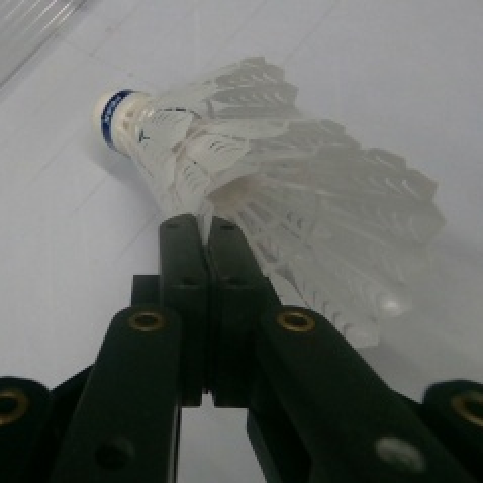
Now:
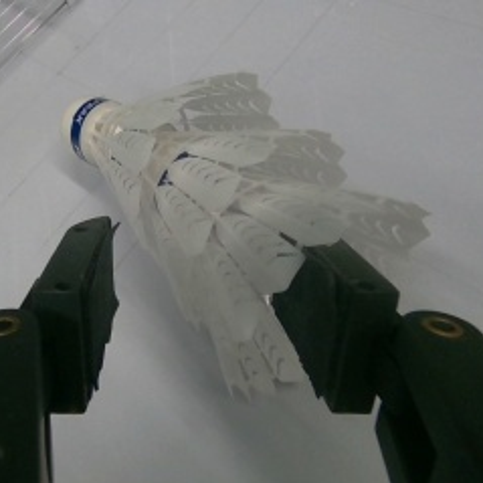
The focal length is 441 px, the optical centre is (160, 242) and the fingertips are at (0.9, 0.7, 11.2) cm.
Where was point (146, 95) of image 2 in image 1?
[174, 82]
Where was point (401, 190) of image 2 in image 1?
[415, 161]
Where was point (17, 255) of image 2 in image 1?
[50, 222]
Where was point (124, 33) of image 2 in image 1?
[153, 15]
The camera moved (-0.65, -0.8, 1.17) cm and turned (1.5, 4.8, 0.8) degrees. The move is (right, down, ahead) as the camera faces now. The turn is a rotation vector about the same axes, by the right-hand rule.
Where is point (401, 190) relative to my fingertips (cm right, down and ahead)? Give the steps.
In image 1: (415, 161)
Lens distortion: small
Without the rotation = (415, 161) rotated by (-1.5, -4.8, -0.8) degrees = (366, 173)
Disparity in x = 366 - 401 = -35 px
Pixels from centre = 366 - 160 = 206 px
Depth = (focal length · move right - pixels from centre · move ahead) / disparity = (441 · (-0.65) - 206 · 1.17) / (-35) = (-286.65 - 241.02) / (-35) = -527.67 / (-35) = 15.1 cm
Right of the camera = (x - centre x) · depth / focal length = (401 - 160) · 15.1 / 441 = 8.3 cm
Down from the camera = (y - centre y) · depth / focal length = (190 - 242) · 15.1 / 441 = -1.8 cm
Offset = (right, down, depth) - fingertips = (8.3, -1.8, 15.1) - (0.9, 0.7, 11.2) = (7.4, -2.5, 3.9) cm
If I closed now, would that point be between the fingertips? no
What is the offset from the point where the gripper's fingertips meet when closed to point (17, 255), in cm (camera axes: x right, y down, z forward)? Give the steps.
In image 1: (50, 222)
Lens distortion: small
Without the rotation = (50, 222) rotated by (-1.5, -4.8, -0.8) degrees = (10, 235)
Disparity in y = 235 - 255 = -20 px
Pixels from centre = 235 - 242 = -7 px
Depth = (focal length · move down - pixels from centre · move ahead) / disparity = (441 · (-0.8) - (-7) · 1.17) / (-20) = (-352.8 - (-8.19)) / (-20) = -344.61 / (-20) = 17.2 cm
Right of the camera = (x - centre x) · depth / focal length = (17 - 160) · 17.2 / 441 = -5.6 cm
Down from the camera = (y - centre y) · depth / focal length = (255 - 242) · 17.2 / 441 = 0.5 cm
Offset = (right, down, depth) - fingertips = (-5.6, 0.5, 17.2) - (0.9, 0.7, 11.2) = (-6.5, -0.2, 6.0) cm
If I closed now, would that point be between the fingertips? no
